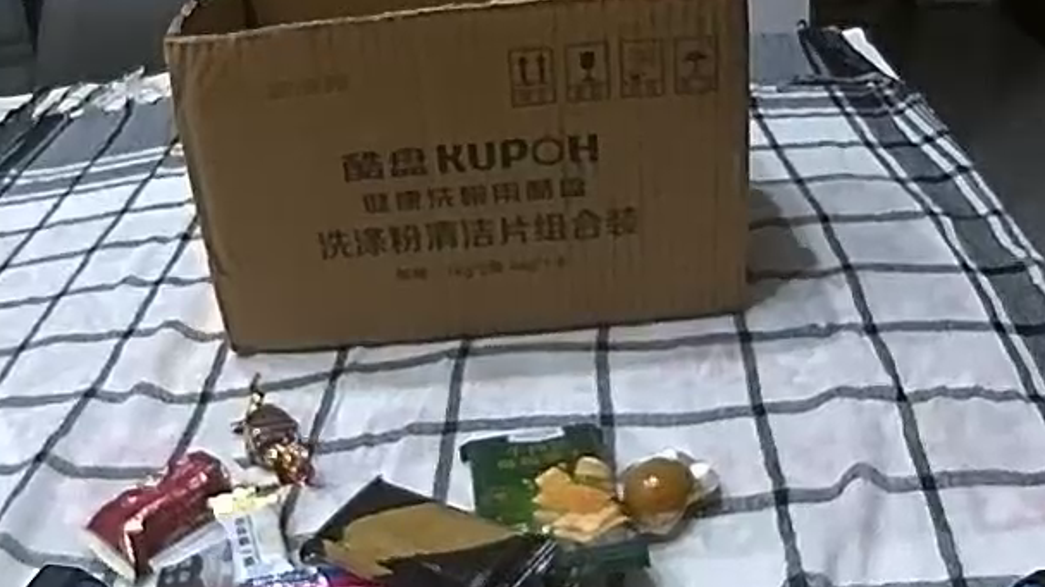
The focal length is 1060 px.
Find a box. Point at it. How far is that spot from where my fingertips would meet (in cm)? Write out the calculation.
Where the fingertips would meet: pixel (566, 549), depth: about 12.9 cm
Box: pixel (451, 133), depth: about 42.0 cm
Ahead = object depth - fingertip depth = 42.0 - 12.9 = 29.1 cm
Right of the fingertips: about -4.3 cm
Down from the fingertips: about -8.6 cm
Total distance = sqrt(ahead^2 + right^2 + down^2) = sqrt(29.1^2 + (-4.3)^2 + (-8.6)^2) = 30.6 cm
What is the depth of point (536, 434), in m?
0.406
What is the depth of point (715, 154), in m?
0.430
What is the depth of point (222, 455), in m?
0.407
